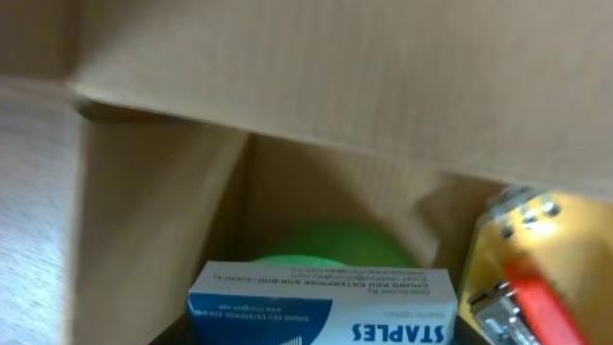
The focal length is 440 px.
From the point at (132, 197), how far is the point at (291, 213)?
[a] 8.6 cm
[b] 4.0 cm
[a] 8.6 cm
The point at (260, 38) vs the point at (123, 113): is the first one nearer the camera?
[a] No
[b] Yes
[b] Yes
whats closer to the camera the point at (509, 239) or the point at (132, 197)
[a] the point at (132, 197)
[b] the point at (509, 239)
[a] the point at (132, 197)
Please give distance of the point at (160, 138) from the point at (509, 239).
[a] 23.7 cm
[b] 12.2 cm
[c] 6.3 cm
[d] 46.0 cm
[b] 12.2 cm
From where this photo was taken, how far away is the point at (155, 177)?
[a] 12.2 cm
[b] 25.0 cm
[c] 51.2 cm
[a] 12.2 cm
